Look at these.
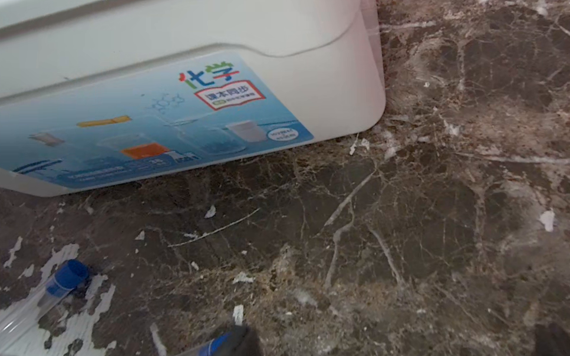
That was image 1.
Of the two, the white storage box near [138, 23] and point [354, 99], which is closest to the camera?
the white storage box near [138, 23]
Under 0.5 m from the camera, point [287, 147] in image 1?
yes
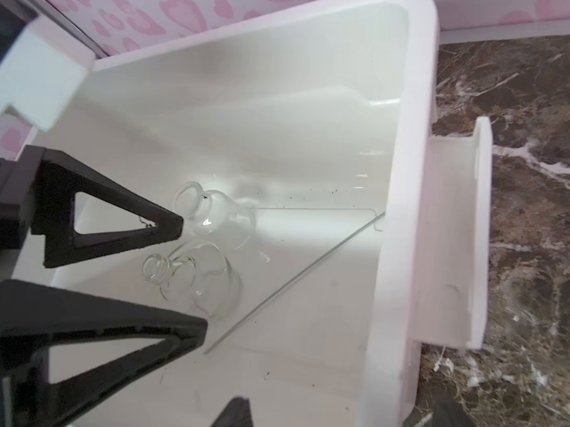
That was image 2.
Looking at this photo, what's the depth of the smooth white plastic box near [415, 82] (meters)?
roughly 0.147 m
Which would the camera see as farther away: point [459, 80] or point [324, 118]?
point [459, 80]
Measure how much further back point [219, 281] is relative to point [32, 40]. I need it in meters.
roughly 0.236 m
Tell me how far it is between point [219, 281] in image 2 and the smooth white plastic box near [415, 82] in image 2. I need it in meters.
roughly 0.274 m
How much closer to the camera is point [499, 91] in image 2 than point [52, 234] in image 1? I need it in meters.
0.049 m
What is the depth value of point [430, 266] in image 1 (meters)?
roughly 0.221 m
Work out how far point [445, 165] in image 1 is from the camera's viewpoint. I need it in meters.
roughly 0.234 m
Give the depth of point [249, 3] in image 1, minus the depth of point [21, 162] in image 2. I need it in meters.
-0.050 m
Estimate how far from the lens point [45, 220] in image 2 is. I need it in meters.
roughly 0.221 m
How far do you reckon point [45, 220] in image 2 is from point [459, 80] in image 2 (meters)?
roughly 0.353 m
